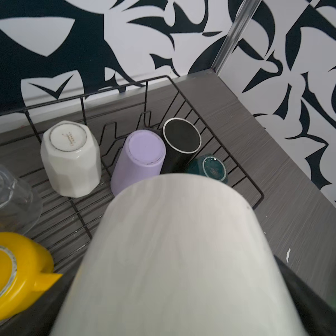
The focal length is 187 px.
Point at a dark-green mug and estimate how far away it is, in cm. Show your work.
Position in the image: (212, 168)
Edges: (191, 161), (226, 171)
Size in the image = sqrt((226 - 191)**2 + (171 - 161)**2) = 36 px
Physical size ~ 6.3 cm
Distance from the camera = focal length * physical size / size in the image = 187 * 6.3 / 36 = 32.7 cm
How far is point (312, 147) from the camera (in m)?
0.67
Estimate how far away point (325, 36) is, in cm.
54.0
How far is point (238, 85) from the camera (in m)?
0.79
